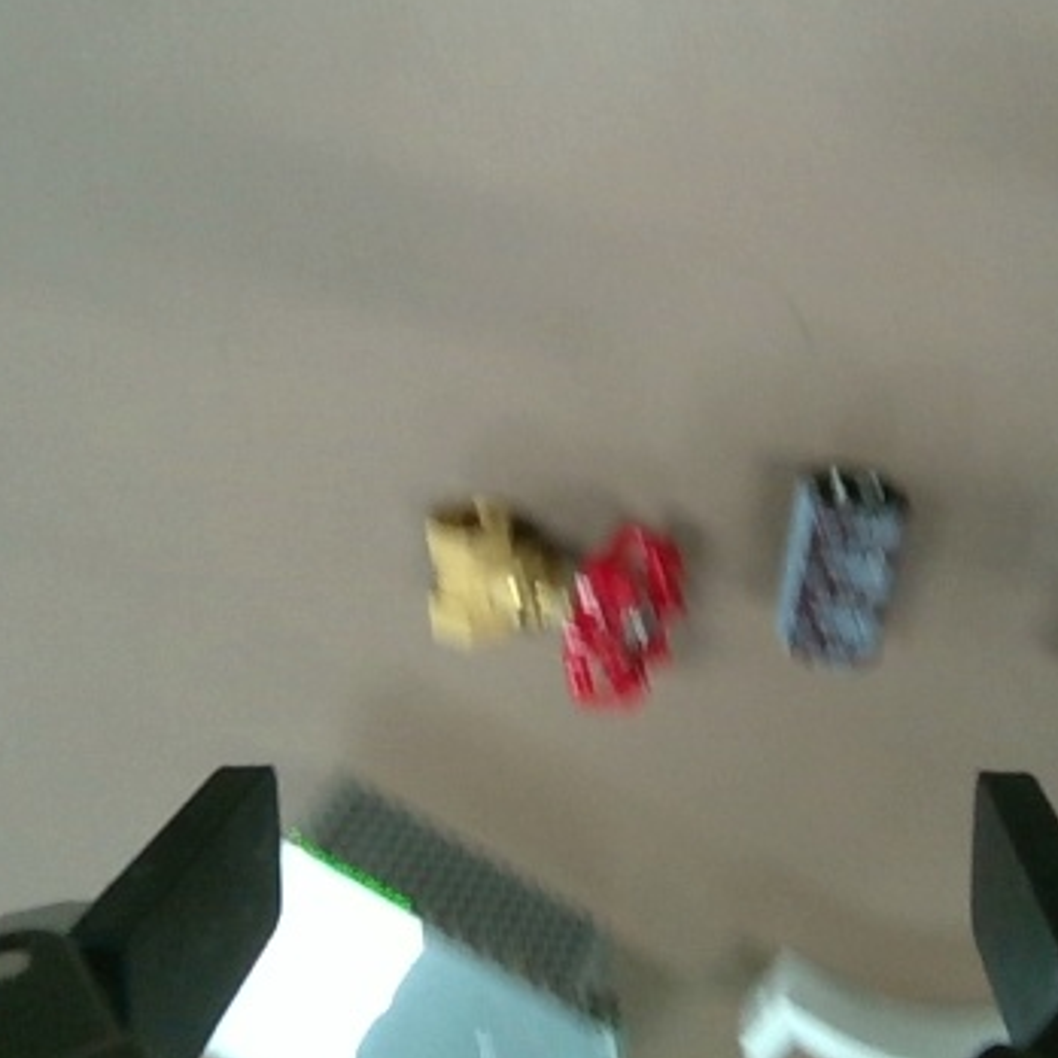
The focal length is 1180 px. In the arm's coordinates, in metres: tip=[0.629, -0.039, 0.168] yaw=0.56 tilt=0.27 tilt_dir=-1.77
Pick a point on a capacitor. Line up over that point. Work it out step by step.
Capacitor: at (849, 512)
Where the gripper would land: (777, 439)
Gap right in the image ≈ 0.021 m
Gap up in the image ≈ -0.011 m
Image right, in the arm's axes = (cos(yaw), sin(yaw)) = (cos(0.56), sin(0.56)) = (0.847, 0.531)
Image up, in the arm's axes = (-sin(yaw), cos(yaw)) = (-0.531, 0.847)
Move = gap right × image right + gap up × image up = 0.021 × (0.847, 0.531) + (-0.011) × (-0.531, 0.847) = (0.024, 0.002) m
Target = tip + move = (0.629, -0.039) + (0.024, 0.002) = (0.653, -0.037) m
Distance to move = √(0.024² + 0.002²) = 0.024 m
Lined up before moving (within 0.02 m)? 0.024 ≥ 0.02, so no
